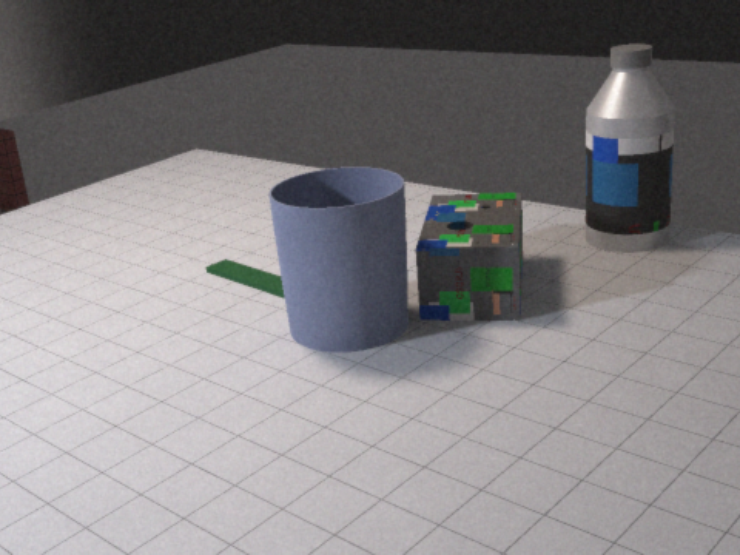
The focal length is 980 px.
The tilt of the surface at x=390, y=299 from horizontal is 87 deg.
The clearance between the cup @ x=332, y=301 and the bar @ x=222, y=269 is 0.020 metres.
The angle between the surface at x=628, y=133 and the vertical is 0 deg.
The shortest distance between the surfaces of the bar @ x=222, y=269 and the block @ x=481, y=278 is 0.085 metres.
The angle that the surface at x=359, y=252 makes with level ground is 88 deg.
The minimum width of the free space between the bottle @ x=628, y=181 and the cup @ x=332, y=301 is 0.184 metres.
